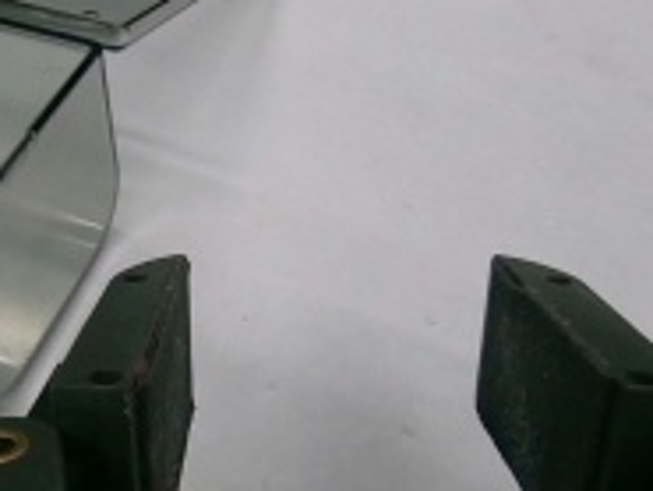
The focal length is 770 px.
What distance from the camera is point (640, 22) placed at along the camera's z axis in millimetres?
231

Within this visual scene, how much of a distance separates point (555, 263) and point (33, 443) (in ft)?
0.431

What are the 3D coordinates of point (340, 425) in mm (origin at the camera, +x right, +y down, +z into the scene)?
(2, 34, 143)

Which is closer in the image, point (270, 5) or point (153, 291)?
point (153, 291)

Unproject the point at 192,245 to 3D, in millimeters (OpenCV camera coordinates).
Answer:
(-29, 0, 166)

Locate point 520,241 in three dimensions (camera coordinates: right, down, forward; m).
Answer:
(0.043, 0.000, 0.175)

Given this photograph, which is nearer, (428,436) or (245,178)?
(428,436)

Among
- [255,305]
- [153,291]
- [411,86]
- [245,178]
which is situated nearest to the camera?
[153,291]

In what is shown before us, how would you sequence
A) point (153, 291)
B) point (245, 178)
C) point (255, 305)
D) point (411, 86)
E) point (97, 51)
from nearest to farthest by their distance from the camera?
point (153, 291) < point (97, 51) < point (255, 305) < point (245, 178) < point (411, 86)

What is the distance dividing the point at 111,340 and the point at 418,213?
0.367 feet

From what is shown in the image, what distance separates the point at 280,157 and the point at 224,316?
0.047 metres

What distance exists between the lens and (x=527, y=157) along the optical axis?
0.193 meters

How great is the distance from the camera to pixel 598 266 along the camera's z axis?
173 millimetres

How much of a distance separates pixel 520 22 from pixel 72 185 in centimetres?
14.1

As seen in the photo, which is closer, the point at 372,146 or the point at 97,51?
the point at 97,51

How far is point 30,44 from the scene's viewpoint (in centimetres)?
20.3

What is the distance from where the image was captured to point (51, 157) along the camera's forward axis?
13.1 centimetres

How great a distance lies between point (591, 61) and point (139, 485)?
0.619 ft

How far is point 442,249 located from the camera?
17.2 cm

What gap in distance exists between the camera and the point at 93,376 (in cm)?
7.0

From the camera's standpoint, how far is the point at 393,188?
0.597ft

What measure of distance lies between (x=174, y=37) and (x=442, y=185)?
0.085 m

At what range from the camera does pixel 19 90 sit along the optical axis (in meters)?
0.192
